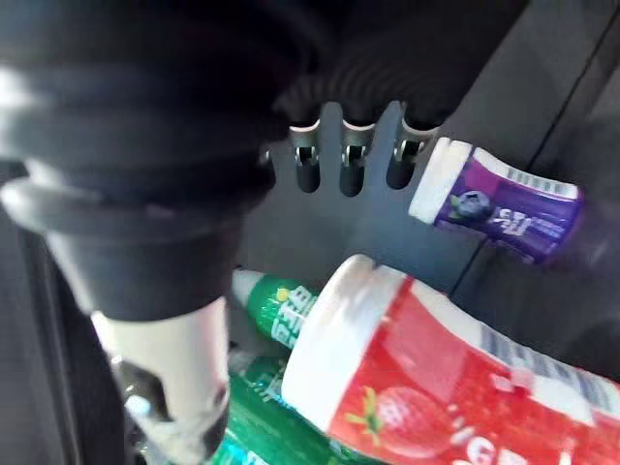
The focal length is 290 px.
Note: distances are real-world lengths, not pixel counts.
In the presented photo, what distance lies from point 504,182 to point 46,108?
0.226m

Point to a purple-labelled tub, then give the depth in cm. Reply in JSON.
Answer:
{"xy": [500, 207], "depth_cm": 19.2}

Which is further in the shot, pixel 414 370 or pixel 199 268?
pixel 414 370

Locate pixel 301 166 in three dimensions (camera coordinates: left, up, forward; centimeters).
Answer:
(0.0, 4.3, 16.3)

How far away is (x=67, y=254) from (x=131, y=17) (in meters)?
0.039

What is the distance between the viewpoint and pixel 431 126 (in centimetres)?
11.5

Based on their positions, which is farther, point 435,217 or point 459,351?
point 435,217

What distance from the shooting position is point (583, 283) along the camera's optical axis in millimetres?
163

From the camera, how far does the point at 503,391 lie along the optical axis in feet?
0.297

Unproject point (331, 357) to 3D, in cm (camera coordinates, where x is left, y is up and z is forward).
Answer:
(-1.0, -3.8, 9.7)

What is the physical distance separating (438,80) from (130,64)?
0.071 metres

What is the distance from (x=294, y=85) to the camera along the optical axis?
0.198ft

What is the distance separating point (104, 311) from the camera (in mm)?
60

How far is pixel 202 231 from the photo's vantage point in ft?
0.181

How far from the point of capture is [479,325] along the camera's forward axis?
107 millimetres

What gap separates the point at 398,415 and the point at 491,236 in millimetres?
160

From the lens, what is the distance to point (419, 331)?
3.87 inches

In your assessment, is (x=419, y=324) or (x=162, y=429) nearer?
(x=162, y=429)
